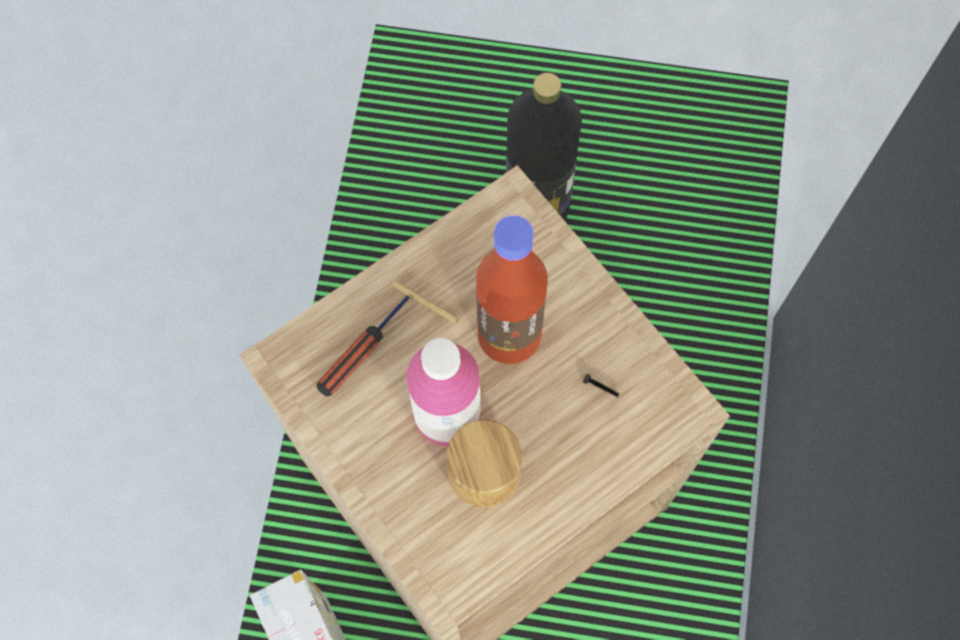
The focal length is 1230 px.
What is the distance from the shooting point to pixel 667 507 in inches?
59.78

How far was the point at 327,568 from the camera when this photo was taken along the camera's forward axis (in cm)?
150.6

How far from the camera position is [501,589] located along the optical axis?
1.075 meters

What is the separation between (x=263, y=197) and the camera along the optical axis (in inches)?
106.34

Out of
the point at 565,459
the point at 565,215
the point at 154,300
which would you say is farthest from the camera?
the point at 154,300

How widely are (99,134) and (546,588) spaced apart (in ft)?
5.719

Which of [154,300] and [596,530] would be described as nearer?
[596,530]

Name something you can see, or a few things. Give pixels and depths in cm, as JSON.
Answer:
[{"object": "bottle", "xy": [511, 294], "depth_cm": 99.7}]

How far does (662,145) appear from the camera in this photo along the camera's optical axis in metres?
1.700

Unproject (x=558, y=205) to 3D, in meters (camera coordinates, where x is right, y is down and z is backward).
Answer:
(0.101, -0.147, -1.588)

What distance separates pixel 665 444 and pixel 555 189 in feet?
1.661

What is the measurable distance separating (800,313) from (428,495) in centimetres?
137.8

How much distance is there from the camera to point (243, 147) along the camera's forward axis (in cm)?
274.3

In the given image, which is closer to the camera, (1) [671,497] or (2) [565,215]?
(1) [671,497]

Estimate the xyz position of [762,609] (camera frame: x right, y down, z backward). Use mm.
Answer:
(514, 527, -2246)

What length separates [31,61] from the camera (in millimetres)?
2823

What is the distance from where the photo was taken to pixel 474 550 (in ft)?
3.564

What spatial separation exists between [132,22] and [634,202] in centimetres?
164.7
